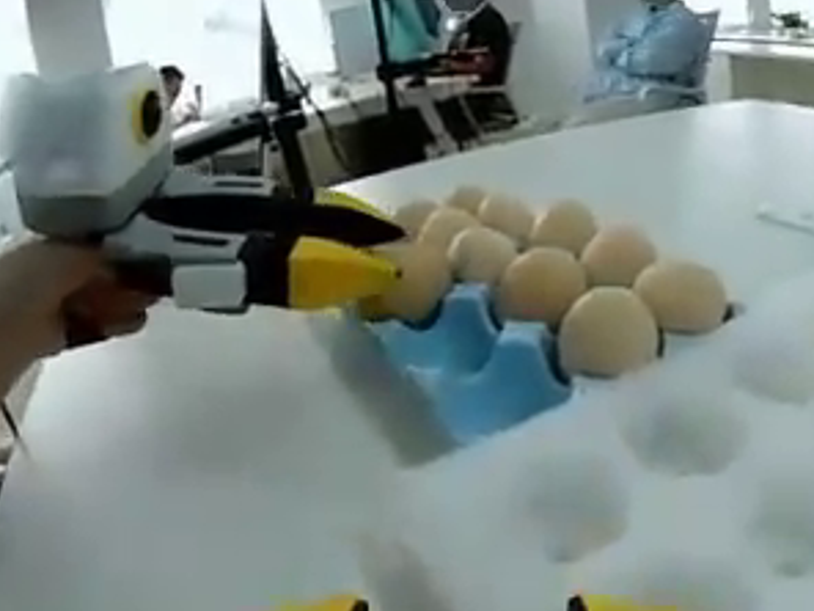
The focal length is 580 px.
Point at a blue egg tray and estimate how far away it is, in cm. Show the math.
Position in the image: (490, 375)
Opposite edges: (418, 384), (547, 331)
Size in the image = sqrt((547 - 418)^2 + (384 - 331)^2) = 139 px
Physical size: about 5.8 cm
Depth = focal length * physical size / size in the image = 580 * 5.8 / 139 = 24.2 cm
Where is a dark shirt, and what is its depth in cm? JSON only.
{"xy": [485, 34], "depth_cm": 243.6}
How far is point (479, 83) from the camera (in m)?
2.355
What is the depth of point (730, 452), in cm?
16.8
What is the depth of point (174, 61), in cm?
375.7
